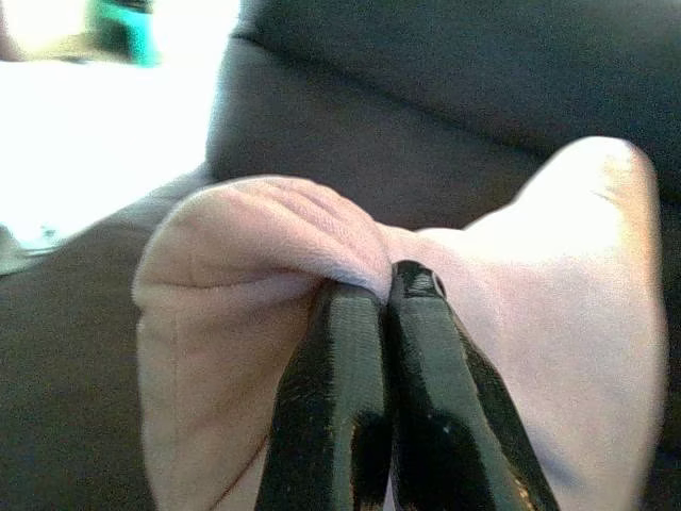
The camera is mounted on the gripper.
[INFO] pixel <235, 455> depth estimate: 9.8 cm.
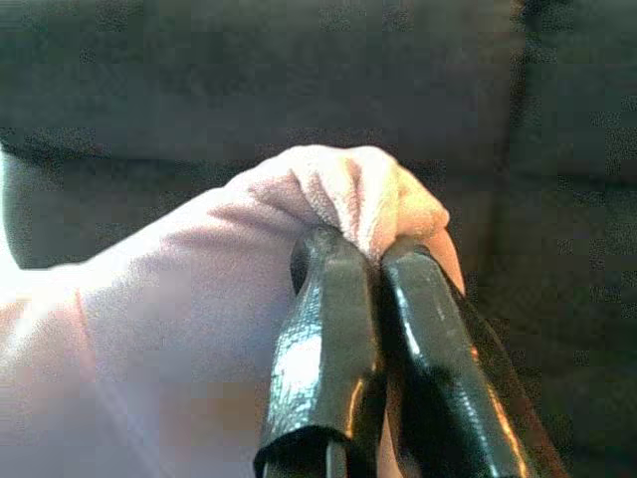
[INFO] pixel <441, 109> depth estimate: 39.9 cm.
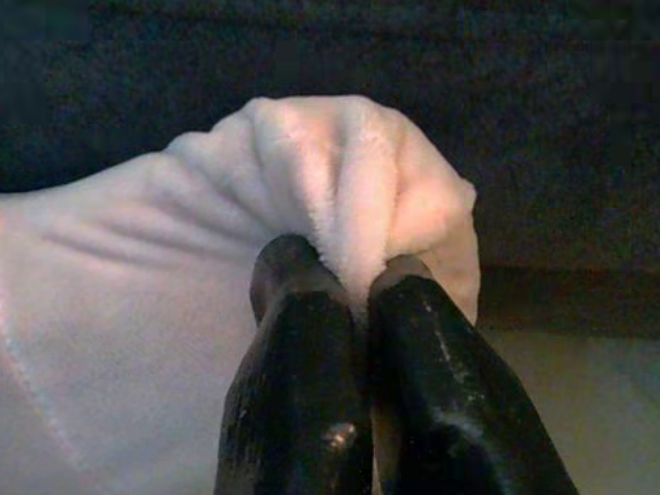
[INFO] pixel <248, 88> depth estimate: 11.6 cm.
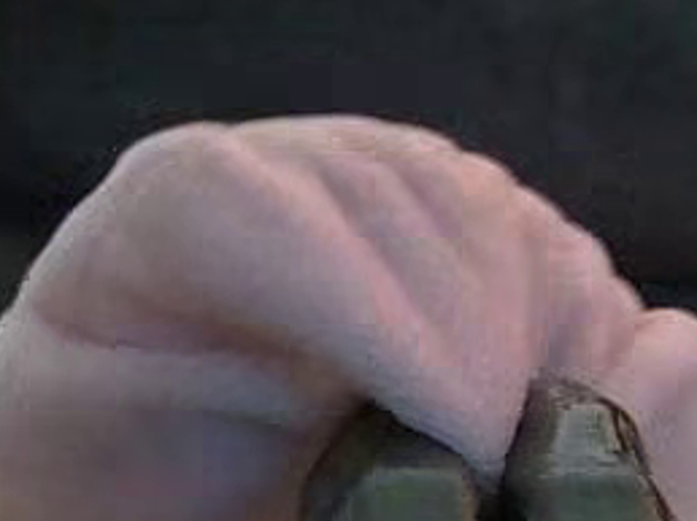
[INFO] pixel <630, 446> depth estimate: 8.0 cm.
